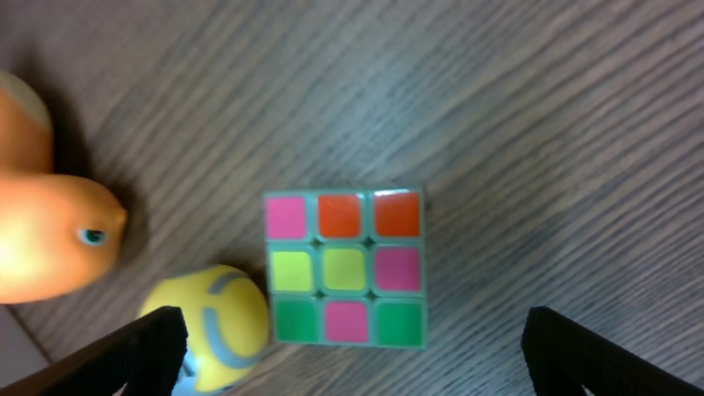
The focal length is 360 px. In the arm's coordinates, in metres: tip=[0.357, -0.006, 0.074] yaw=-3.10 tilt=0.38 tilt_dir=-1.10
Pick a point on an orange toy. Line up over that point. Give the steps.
Orange toy: at (62, 213)
Going straight down, the gripper lands at: (362, 291)
Error right in the picture ≈ -0.139 m
Error up in the picture ≈ 0.021 m
Picture right, in the arm's axes = (cos(yaw), sin(yaw)) = (cos(-3.10), sin(-3.10)) = (-0.999, -0.042)
Picture up, in the arm's axes = (-sin(yaw), cos(yaw)) = (0.042, -0.999)
Move = error right × picture right + error up × picture up = -0.139 × (-0.999, -0.042) + 0.021 × (0.042, -0.999) = (0.140, -0.015) m
New position = tip + move = (0.357, -0.006) + (0.140, -0.015) = (0.497, -0.021) m
Distance to move = √(0.140² + (-0.015)²) = 0.141 m
Lined up before the move (within 0.02 m)? 0.141 ≥ 0.02, so no
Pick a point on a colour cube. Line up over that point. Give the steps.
Colour cube: at (345, 257)
Going straight down, the gripper lands at: (362, 291)
Error right in the picture ≈ -0.006 m
Error up in the picture ≈ 0.011 m
Picture right, in the arm's axes = (cos(yaw), sin(yaw)) = (cos(-3.10), sin(-3.10)) = (-0.999, -0.042)
Picture up, in the arm's axes = (-sin(yaw), cos(yaw)) = (0.042, -0.999)
Move = error right × picture right + error up × picture up = -0.006 × (-0.999, -0.042) + 0.011 × (0.042, -0.999) = (0.006, -0.011) m
New position = tip + move = (0.357, -0.006) + (0.006, -0.011) = (0.363, -0.017) m
Distance to move = √(0.006² + (-0.011)²) = 0.013 m
Lined up before the move (within 0.02 m)? 0.013 < 0.02, so yes
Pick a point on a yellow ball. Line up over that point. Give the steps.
Yellow ball: at (216, 295)
Going straight down, the gripper lands at: (362, 291)
Error right in the picture ≈ -0.065 m
Error up in the picture ≈ -0.011 m
Picture right, in the arm's axes = (cos(yaw), sin(yaw)) = (cos(-3.10), sin(-3.10)) = (-0.999, -0.042)
Picture up, in the arm's axes = (-sin(yaw), cos(yaw)) = (0.042, -0.999)
Move = error right × picture right + error up × picture up = -0.065 × (-0.999, -0.042) + (-0.011) × (0.042, -0.999) = (0.064, 0.014) m
New position = tip + move = (0.357, -0.006) + (0.064, 0.014) = (0.421, 0.008) m
Distance to move = √(0.064² + 0.014²) = 0.066 m
Lined up before the move (within 0.02 m)? 0.066 ≥ 0.02, so no
